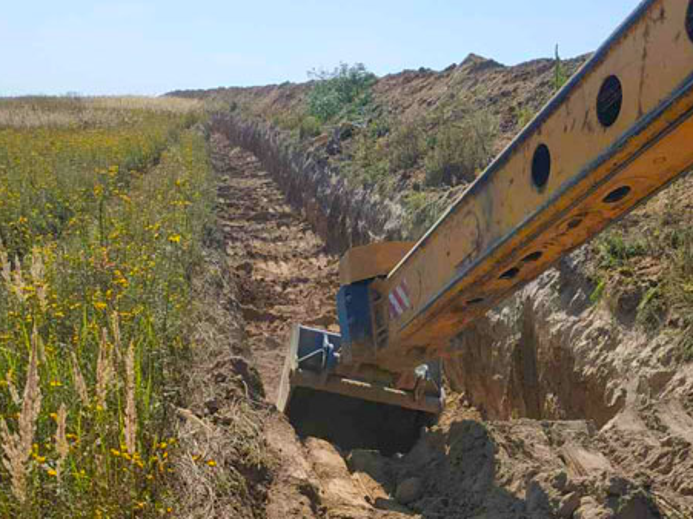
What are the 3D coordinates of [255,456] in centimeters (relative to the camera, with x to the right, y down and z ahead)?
(-50, 110, 455)

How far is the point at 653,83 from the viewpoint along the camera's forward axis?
2568 millimetres

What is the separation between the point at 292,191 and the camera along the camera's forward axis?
57.4ft

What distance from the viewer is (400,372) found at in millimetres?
5812

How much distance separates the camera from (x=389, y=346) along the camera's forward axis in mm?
5145

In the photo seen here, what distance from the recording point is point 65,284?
5720mm

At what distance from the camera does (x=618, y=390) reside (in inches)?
200

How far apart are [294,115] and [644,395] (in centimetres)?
2199

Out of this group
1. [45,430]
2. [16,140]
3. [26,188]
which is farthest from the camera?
[16,140]

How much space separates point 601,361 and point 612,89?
2953 millimetres

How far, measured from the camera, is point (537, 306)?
21.1 ft

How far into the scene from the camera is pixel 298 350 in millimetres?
6346

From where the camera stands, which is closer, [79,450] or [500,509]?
[79,450]

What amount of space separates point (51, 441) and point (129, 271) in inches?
96.8

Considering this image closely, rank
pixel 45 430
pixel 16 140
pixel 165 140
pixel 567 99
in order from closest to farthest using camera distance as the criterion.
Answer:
pixel 567 99
pixel 45 430
pixel 16 140
pixel 165 140

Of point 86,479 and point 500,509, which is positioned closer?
point 86,479

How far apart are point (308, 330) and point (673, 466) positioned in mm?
3196

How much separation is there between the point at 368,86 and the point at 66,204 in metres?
15.5

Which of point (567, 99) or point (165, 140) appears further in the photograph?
point (165, 140)

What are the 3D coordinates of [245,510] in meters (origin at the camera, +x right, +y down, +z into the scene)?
(-0.50, 1.23, 4.00)

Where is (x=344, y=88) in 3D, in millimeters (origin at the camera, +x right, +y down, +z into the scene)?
(-42, -4891, 23331)

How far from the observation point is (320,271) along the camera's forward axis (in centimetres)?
1219

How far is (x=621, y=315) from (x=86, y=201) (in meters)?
6.98
